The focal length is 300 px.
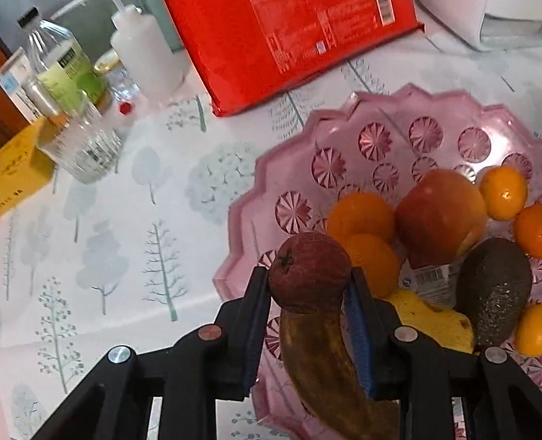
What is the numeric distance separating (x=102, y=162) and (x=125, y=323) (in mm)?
184

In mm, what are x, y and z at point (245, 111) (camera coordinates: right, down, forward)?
(-29, -115, 311)

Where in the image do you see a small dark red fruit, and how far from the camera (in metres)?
(309, 273), 0.103 metres

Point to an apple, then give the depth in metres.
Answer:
[440,216], 0.167 metres

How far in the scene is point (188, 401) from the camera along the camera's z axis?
5.8 centimetres

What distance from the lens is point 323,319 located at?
152 millimetres

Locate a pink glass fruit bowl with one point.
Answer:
(286, 147)

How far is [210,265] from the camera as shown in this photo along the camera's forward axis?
0.25 m

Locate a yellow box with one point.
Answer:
(8,172)

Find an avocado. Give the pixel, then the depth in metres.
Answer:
[494, 290], 0.144 metres

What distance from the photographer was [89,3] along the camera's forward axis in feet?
0.93

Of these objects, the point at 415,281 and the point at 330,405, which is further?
the point at 415,281

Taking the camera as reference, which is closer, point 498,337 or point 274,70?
point 498,337

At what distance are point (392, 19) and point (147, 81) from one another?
305 millimetres

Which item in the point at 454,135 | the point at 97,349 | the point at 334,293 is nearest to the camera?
the point at 334,293

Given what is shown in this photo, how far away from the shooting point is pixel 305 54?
0.27 metres

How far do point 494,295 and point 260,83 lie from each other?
0.873 feet

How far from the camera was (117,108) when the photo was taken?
1.203 ft

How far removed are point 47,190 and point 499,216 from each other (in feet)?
1.66

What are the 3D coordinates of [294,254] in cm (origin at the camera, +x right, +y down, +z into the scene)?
(0.8, 1.2, 10.8)

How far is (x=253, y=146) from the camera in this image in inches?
11.38

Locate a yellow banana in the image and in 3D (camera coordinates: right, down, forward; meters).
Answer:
(432, 322), at (0.083, 0.056, 0.136)

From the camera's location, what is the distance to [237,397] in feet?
0.23
